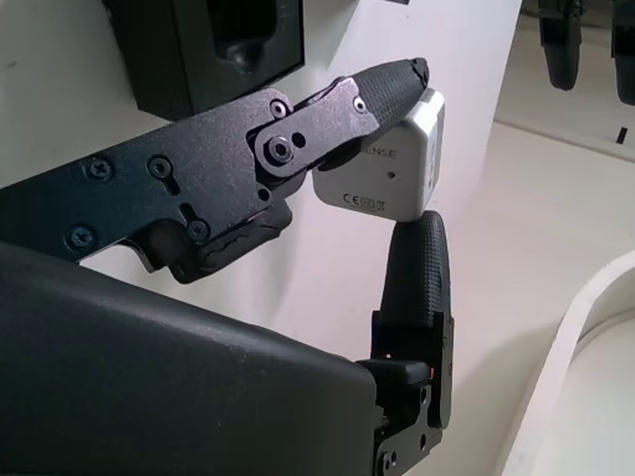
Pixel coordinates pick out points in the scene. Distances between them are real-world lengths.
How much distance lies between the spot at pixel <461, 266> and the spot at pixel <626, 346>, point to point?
Approx. 38.5 centimetres.
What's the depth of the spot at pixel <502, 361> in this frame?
Approx. 101.4 centimetres.
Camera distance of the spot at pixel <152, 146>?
Approx. 7.9 centimetres.
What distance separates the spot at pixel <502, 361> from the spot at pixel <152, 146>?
Approx. 106.2 centimetres.
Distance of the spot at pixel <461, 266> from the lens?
Approx. 117.5 centimetres.
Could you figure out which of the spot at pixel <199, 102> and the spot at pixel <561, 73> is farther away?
The spot at pixel <561, 73>.
